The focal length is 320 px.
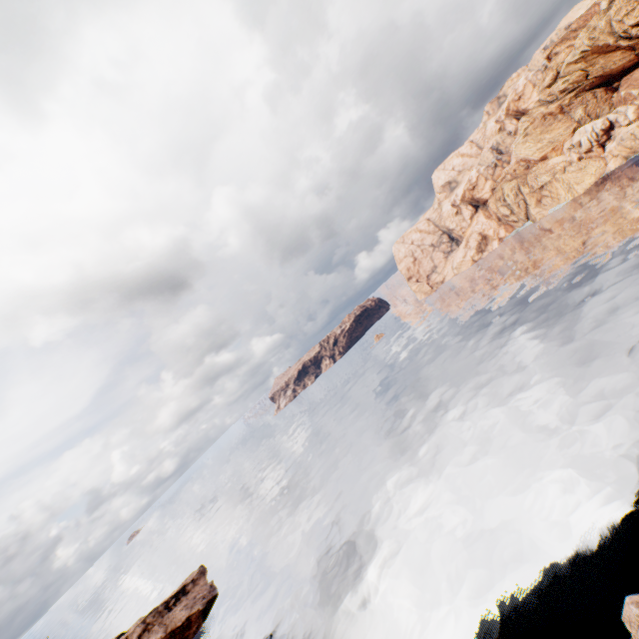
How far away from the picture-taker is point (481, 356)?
2330 inches

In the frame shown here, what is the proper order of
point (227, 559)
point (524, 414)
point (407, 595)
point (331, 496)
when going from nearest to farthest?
point (407, 595), point (524, 414), point (331, 496), point (227, 559)

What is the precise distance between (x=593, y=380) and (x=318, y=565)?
4305cm

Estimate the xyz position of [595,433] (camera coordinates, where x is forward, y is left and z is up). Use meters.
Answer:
(30.14, -26.04, -10.78)

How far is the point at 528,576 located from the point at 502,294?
210ft

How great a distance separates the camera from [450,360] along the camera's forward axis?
223 feet

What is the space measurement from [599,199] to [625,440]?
255 feet

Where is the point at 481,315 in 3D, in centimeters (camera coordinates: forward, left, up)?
(7581, -3850, 107)

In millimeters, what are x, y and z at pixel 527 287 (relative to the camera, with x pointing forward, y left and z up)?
(68812, -44836, 6989)

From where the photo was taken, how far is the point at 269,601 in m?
47.8

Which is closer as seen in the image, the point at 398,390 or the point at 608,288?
the point at 608,288

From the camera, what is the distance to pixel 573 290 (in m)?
53.8

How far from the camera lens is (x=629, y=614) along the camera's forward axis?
711 inches

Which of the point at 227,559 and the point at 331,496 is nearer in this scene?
the point at 331,496

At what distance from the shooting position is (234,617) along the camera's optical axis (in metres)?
51.4

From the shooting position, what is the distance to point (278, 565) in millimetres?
54062

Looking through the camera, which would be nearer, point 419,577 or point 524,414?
point 419,577

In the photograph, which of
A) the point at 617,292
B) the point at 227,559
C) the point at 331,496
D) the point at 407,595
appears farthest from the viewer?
the point at 227,559

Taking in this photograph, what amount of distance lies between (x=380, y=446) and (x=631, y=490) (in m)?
39.9

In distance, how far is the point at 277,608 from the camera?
4500 centimetres

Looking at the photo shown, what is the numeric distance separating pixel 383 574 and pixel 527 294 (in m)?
57.9

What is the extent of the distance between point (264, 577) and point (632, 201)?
9927cm

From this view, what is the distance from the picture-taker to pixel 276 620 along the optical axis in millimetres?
43062
